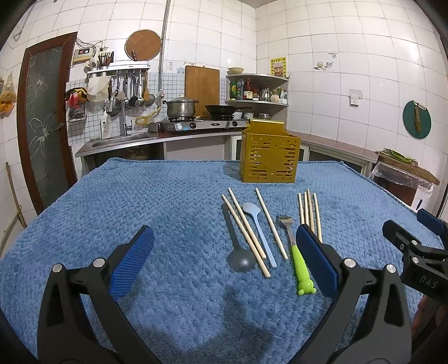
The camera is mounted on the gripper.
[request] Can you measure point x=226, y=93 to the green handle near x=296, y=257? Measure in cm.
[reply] 206.8 centimetres
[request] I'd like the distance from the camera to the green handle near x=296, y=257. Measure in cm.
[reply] 20.2 centimetres
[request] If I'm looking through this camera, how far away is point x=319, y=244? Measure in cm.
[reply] 7.9 centimetres
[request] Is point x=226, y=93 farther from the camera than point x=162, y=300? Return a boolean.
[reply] true
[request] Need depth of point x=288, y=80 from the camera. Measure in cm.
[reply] 172.7 centimetres
